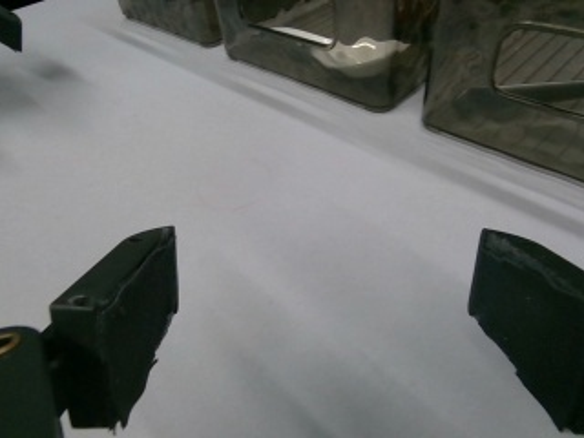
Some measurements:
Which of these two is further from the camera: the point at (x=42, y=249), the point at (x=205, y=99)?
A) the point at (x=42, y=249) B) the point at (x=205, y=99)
B)

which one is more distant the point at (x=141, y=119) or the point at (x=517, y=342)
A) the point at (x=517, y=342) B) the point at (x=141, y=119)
B)

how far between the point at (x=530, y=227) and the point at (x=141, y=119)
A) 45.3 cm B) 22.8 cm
B)

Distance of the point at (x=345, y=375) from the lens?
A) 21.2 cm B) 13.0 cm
B)

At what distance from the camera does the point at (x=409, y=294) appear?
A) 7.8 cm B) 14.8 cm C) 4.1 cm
B)

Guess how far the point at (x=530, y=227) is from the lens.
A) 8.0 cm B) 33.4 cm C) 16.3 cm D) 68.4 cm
C)

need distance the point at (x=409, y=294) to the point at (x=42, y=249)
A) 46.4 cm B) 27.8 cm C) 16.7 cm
C)

